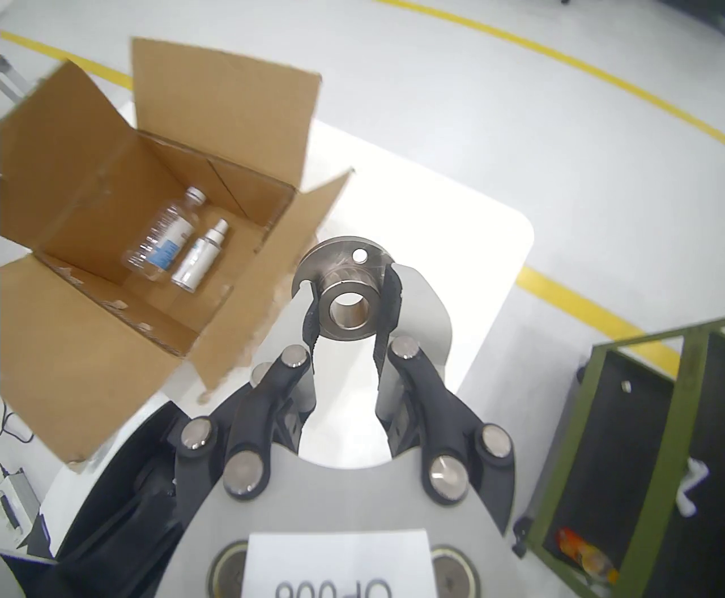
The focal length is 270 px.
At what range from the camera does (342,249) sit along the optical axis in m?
0.135

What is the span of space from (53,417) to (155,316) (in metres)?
0.183

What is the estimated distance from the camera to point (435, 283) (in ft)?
1.483

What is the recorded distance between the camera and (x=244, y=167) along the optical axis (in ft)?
1.147

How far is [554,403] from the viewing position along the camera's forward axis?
36.20 inches

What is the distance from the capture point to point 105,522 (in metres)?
0.618

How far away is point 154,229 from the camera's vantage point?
0.455 m

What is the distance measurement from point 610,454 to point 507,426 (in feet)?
0.966

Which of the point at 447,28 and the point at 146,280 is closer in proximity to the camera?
the point at 146,280

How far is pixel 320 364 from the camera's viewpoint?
1.394ft

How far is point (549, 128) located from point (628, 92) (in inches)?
26.51

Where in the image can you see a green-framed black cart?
(651,452)

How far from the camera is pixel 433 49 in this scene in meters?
1.520

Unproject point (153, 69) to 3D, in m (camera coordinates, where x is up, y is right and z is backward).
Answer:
(0.298, -0.266, -0.342)

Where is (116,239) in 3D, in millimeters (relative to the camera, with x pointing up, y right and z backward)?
(84, -387, -436)

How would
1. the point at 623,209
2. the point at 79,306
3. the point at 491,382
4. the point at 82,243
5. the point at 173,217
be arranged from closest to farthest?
the point at 79,306 < the point at 82,243 < the point at 173,217 < the point at 491,382 < the point at 623,209

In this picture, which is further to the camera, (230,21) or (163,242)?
(230,21)

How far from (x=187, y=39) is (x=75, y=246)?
2.222m

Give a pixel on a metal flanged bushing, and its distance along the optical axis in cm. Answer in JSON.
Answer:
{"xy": [342, 282], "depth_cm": 12.6}
